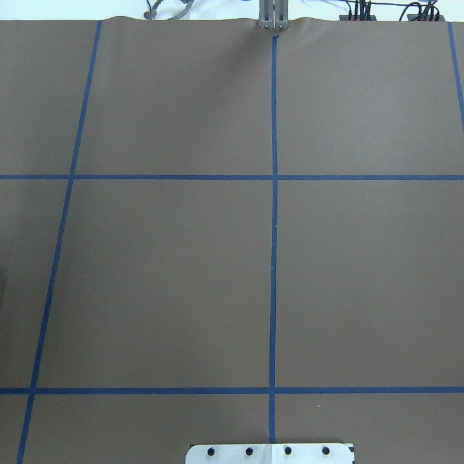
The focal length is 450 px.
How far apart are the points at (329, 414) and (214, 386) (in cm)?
19.8
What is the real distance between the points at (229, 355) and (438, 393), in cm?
36.1
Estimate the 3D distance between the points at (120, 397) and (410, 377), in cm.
49.1
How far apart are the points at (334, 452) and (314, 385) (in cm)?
10.6
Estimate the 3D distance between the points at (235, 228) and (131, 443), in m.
0.403
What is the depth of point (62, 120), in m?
0.940
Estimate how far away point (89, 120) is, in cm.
93.9
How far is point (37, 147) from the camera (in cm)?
92.2
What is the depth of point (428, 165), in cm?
91.8
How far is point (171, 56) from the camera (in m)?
1.006
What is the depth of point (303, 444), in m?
0.715
